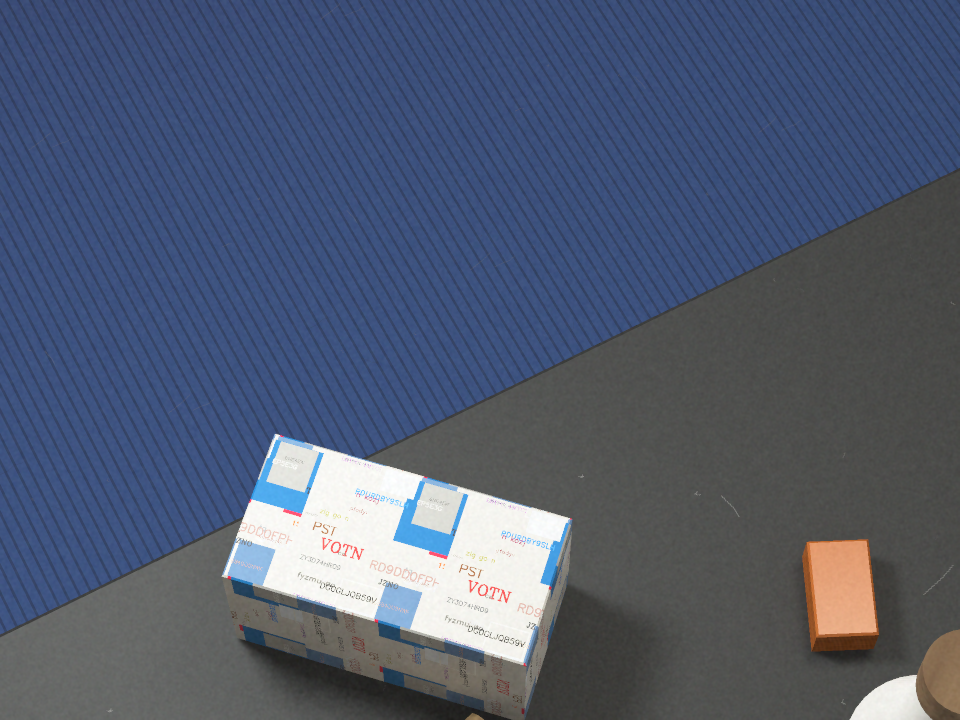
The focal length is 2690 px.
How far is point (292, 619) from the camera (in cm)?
109.4
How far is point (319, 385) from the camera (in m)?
2.049
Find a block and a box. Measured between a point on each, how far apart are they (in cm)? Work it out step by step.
Block: pixel (840, 595), depth: about 112.7 cm
Box: pixel (398, 577), depth: about 107.2 cm
Gap across the image: about 18.4 cm
Depth gap = 112.7 - 107.2 = 5.5 cm
Straight-line distance = sqrt(gap across the image^2 + depth gap^2) = sqrt(18.4^2 + 5.5^2) = 19.2 cm
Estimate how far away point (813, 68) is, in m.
2.167
